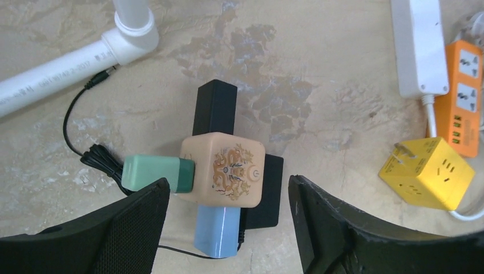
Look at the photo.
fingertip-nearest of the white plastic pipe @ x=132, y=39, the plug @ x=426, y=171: the white plastic pipe
